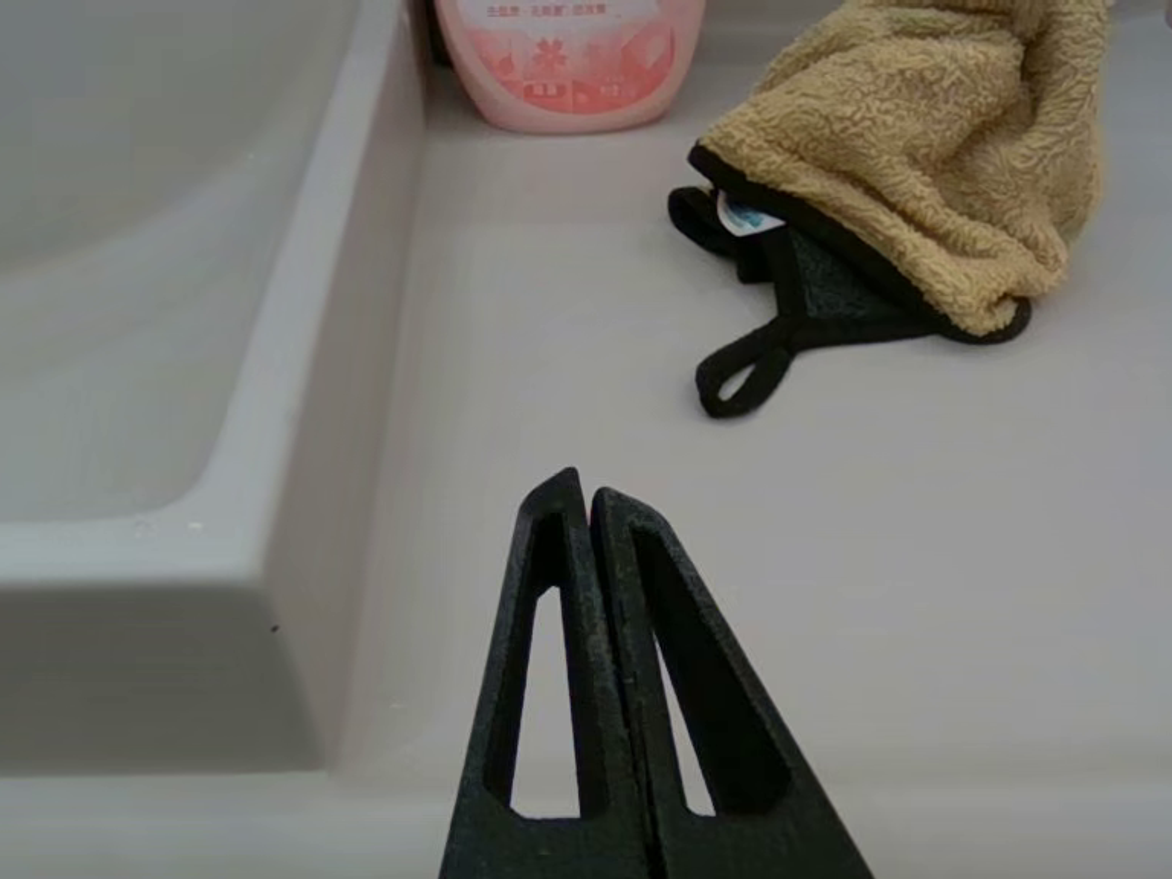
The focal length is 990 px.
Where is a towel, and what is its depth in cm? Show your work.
Pixel: (910, 147)
Edge pixels: (707, 177), (1101, 177)
Span in the image = 1101 − 707 = 394 px
Real span ≈ 12.1 cm
Depth = focal length × real span / span in the image = 990 × 12.1 / 394 = 30.4 cm
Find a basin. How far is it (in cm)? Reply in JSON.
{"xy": [22, 215], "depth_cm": 40.6}
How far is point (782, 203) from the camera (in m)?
0.320
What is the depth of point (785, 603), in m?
0.240
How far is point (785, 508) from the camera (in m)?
0.262
